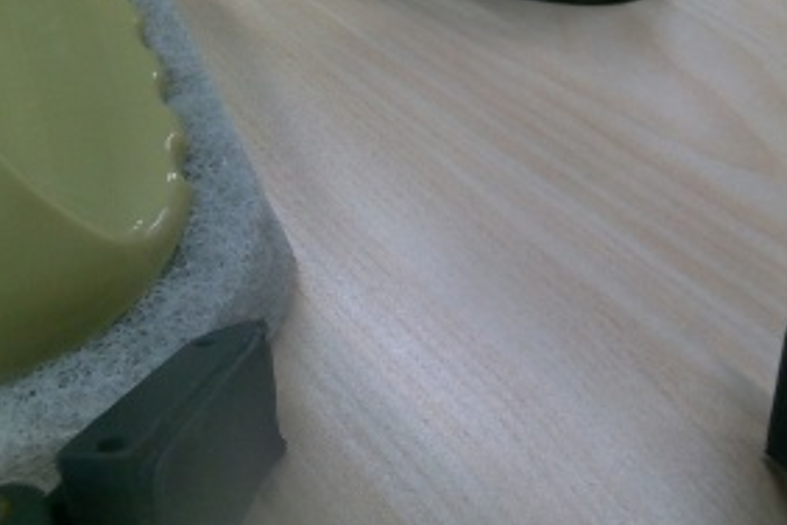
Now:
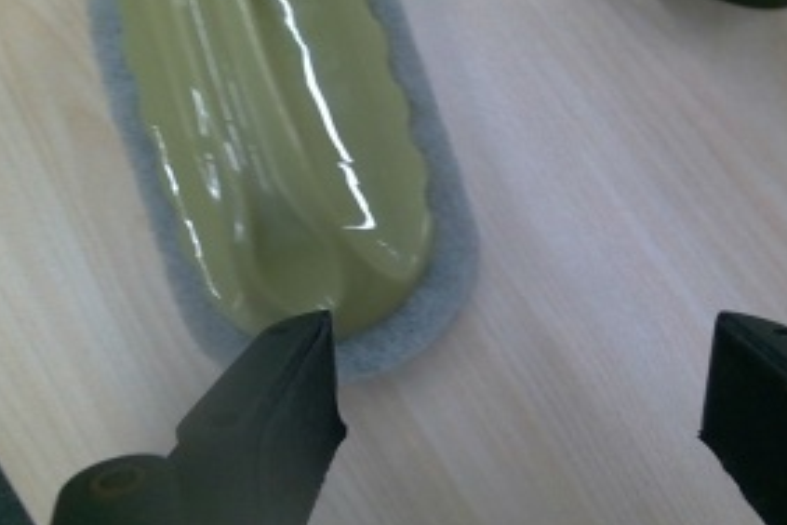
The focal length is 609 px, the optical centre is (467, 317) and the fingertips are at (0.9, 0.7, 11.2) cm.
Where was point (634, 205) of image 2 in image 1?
[508, 193]
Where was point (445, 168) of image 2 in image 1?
[211, 130]
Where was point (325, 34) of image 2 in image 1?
[47, 1]
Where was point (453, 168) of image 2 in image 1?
[223, 132]
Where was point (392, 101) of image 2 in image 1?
[137, 62]
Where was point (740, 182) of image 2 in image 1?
[638, 152]
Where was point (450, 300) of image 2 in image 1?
[213, 292]
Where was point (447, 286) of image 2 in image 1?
[208, 273]
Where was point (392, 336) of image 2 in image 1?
[107, 357]
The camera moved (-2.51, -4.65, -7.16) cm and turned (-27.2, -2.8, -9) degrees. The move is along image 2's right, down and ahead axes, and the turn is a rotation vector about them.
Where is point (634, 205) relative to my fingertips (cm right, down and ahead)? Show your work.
Match in image 1: (508, 193)
Lens distortion: small
Without the rotation = (508, 193) rotated by (27.2, 2.8, 9) degrees = (604, -158)
Parallax in y = -158 − 205 = -363 px
Pixels from centre = -158 − 317 = -475 px
Depth = (focal length × move down − pixels from centre × move ahead) / parallax = (609 × (-4.65) − (-475) × (-7.16)) / (-363) = (-2831.85 − 3401) / (-363) = -6232.85 / (-363) = 17.2 cm
Right of the camera = (x − centre x) × depth / focal length = (634 − 467) × 17.2 / 609 = 4.7 cm
Down from the camera = (y − centre y) × depth / focal length = (205 − 317) × 17.2 / 609 = -3.2 cm
From the fingertips = (right, down, depth) − fingertips = (4.7, -3.2, 17.2) − (0.9, 0.7, 11.2) = (3.8, -3.9, 6.0) cm
Between the fingers? no
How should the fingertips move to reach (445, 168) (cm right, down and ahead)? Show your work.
Match in image 1: (211, 130)
Lens distortion: small
Without the rotation = (211, 130) rotated by (27.2, 2.8, 9) degrees = (233, -322)
Parallax in y = -322 − 168 = -490 px
Pixels from centre = -322 − 317 = -639 px
Depth = (focal length × move down − pixels from centre × move ahead) / parallax = (609 × (-4.65) − (-639) × (-7.16)) / (-490) = (-2831.85 − 4575.24) / (-490) = -7407.09 / (-490) = 15.1 cm
Right of the camera = (x − centre x) × depth / focal length = (445 − 467) × 15.1 / 609 = -0.5 cm
Down from the camera = (y − centre y) × depth / focal length = (168 − 317) × 15.1 / 609 = -3.7 cm
From the fingertips = (right, down, depth) − fingertips = (-0.5, -3.7, 15.1) − (0.9, 0.7, 11.2) = (-1.4, -4.4, 3.9) cm
Between the fingers? no
